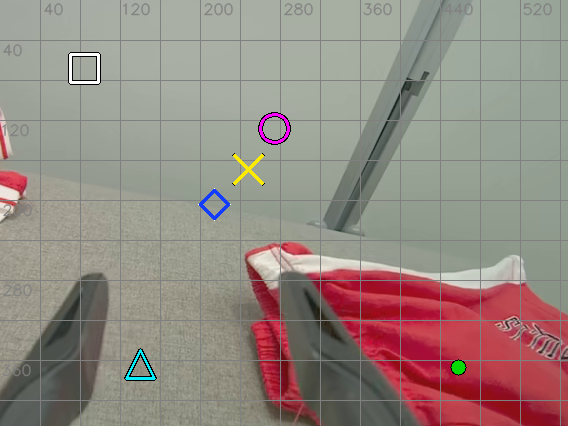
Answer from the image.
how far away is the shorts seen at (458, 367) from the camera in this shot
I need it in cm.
22.9

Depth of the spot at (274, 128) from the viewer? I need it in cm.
68.1

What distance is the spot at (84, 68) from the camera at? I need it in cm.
58.3

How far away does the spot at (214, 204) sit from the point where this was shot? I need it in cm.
72.2

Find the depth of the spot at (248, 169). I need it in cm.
70.5

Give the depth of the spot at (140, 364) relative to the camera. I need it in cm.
20.5

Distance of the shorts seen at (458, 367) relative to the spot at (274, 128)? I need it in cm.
50.7

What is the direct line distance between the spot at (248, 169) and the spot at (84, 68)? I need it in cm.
28.5

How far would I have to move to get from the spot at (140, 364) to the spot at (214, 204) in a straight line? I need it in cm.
52.7

